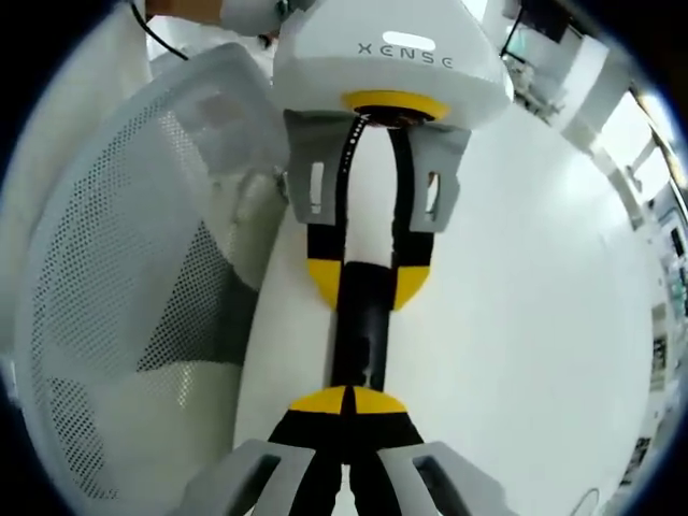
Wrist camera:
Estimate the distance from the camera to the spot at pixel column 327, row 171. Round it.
11 cm.

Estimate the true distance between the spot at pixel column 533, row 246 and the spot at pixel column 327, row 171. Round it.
27 cm.

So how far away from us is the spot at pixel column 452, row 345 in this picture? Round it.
18 cm.

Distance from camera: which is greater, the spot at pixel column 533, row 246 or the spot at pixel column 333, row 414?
The spot at pixel column 533, row 246.

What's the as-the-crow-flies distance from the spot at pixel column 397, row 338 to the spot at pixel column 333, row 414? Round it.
11 cm.

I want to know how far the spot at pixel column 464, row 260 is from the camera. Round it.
21 cm.

